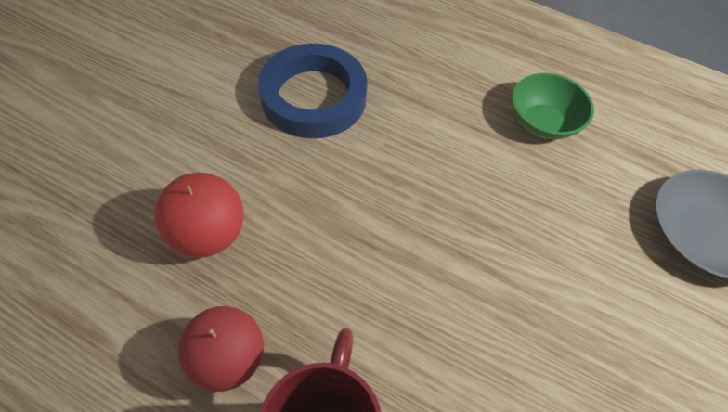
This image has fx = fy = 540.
(1) What's the camera depth reading for pixel (360,392)?
Solution: 336 millimetres
(2) What's the camera depth reading for the bowl located at (713,223)?
Solution: 510 millimetres
(3) What's the camera depth reading for the mug located at (323,393)?
Solution: 382 millimetres
(4) What's the camera depth reading for pixel (287,343)?
Solution: 438 millimetres
(5) What's the camera depth reading for pixel (329,390)?
Solution: 372 millimetres
(6) What's the camera depth reading for pixel (126,328)?
Solution: 440 millimetres
(7) depth of pixel (185,251)
Solution: 438 millimetres
(8) Depth check: which is nearer the camera, pixel (323,343) or pixel (343,342)?
Solution: pixel (343,342)
